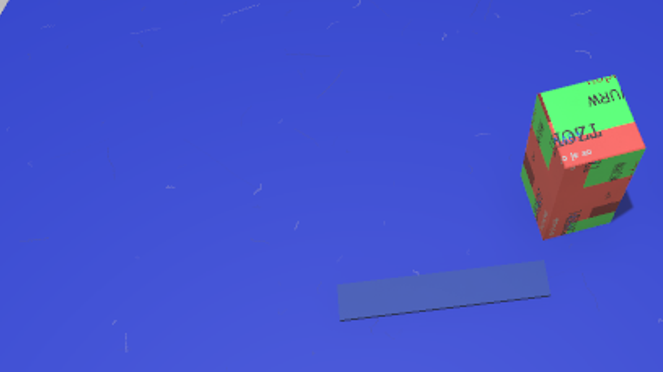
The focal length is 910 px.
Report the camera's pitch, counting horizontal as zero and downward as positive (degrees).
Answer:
67
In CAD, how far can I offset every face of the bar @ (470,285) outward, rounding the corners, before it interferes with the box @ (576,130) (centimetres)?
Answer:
1.7
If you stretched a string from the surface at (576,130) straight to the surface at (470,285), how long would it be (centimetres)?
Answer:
15.7
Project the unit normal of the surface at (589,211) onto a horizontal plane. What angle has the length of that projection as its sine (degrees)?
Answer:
90
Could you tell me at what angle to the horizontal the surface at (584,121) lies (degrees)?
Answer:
0
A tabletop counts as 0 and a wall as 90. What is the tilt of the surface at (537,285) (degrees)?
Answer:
0
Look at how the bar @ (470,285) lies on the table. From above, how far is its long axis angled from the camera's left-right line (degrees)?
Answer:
4
